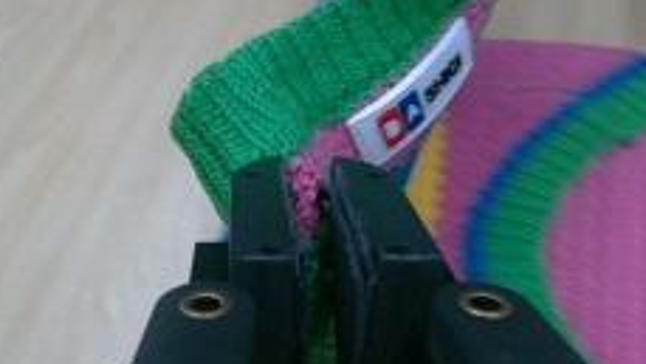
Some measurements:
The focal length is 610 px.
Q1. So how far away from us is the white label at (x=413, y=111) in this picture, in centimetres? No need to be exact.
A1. It's roughly 13 centimetres from the lens.

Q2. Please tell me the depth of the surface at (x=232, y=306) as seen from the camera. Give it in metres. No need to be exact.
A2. Estimated at 0.07 metres.

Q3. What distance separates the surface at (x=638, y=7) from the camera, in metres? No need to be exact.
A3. It's 0.25 metres away.

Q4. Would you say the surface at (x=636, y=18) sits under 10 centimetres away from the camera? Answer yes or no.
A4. No.

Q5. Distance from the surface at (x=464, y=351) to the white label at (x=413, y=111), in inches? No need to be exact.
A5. I'd say 3 inches.

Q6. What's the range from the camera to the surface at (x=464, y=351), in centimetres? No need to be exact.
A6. Approximately 6 centimetres.

